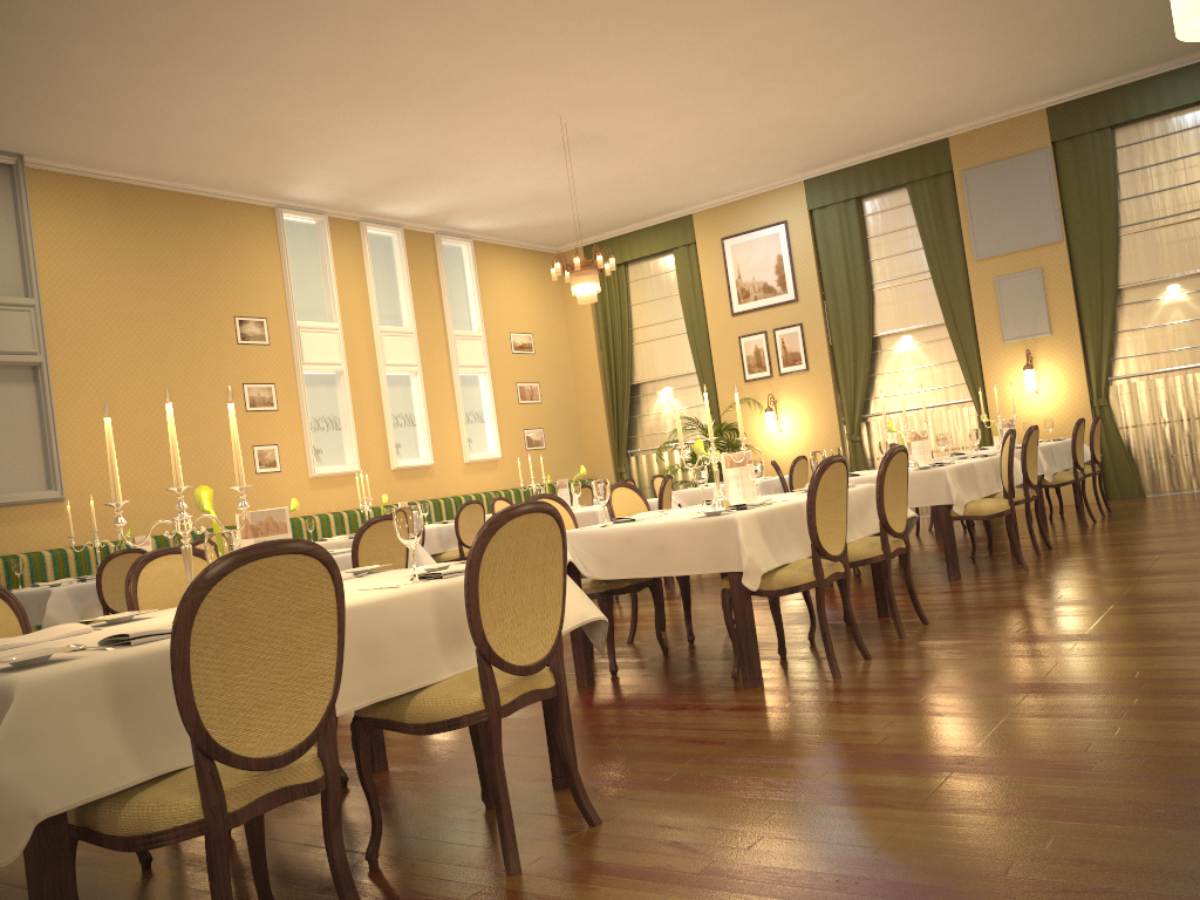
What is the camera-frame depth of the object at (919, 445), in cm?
795.9
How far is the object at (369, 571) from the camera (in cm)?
385.1
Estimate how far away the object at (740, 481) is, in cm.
551.4
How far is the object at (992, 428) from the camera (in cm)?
1018.9
